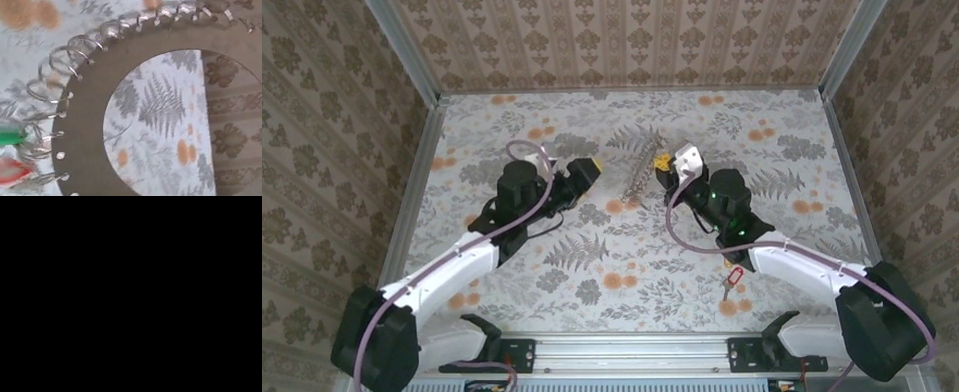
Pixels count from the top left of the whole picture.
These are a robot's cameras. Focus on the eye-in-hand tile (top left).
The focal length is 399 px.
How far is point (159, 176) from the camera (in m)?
0.54
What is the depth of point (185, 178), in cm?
61.7
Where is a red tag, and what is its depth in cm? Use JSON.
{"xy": [3, 172], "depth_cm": 30.9}
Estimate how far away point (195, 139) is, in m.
0.68
